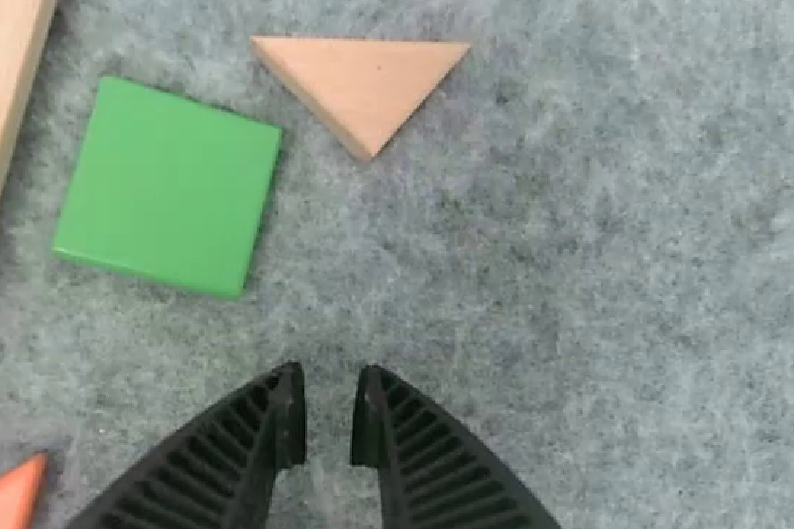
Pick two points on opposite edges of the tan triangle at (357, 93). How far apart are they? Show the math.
Physical span ≈ 2.3 cm
Opposite edges: (355, 155), (360, 39)
Span in pixels = √((360 − 355)² + (155 − 39)²) = 116 px
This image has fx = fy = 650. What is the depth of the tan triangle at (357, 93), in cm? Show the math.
Depth = focal length × physical span ÷ span in pixels = 650 × 2.3 ÷ 116 = 12.9 cm
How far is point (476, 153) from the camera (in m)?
0.146
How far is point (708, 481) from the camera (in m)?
0.157
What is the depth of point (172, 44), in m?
0.130
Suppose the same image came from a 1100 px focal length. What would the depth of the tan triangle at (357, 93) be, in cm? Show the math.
Depth = focal length × physical span ÷ span in pixels = 1100 × 2.3 ÷ 116 = 21.8 cm
